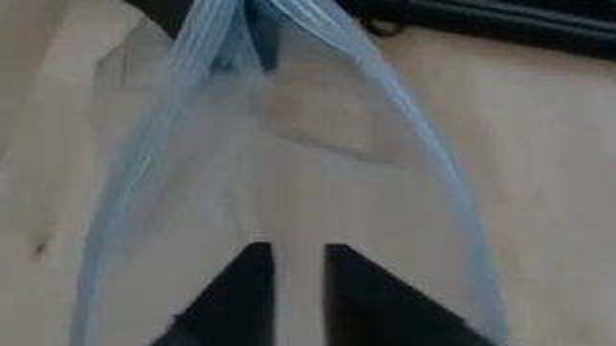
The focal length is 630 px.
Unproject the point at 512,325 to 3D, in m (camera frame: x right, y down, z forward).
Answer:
(0.106, 0.080, 0.345)

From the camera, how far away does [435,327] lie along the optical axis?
0.075 m

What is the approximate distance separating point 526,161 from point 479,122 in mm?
40

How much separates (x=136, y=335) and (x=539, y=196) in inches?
10.34

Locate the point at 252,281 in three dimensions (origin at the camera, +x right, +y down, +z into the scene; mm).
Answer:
(-8, 15, 87)

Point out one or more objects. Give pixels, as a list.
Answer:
- clear plastic bag [269, 101]

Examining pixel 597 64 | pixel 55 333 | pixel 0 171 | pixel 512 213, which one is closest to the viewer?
pixel 55 333

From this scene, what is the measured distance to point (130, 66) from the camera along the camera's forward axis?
0.400 m

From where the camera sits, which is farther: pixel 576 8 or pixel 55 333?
pixel 576 8

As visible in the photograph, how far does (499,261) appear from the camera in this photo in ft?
1.213

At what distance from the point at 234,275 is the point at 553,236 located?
13.41 inches

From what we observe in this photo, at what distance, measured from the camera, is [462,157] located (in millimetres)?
416

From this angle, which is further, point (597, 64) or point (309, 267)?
point (597, 64)

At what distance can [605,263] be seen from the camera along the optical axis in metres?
0.387

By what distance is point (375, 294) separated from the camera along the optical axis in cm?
8.5

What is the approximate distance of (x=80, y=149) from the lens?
1.148ft

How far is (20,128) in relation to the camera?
34.9 cm

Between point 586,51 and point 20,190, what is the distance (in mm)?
431
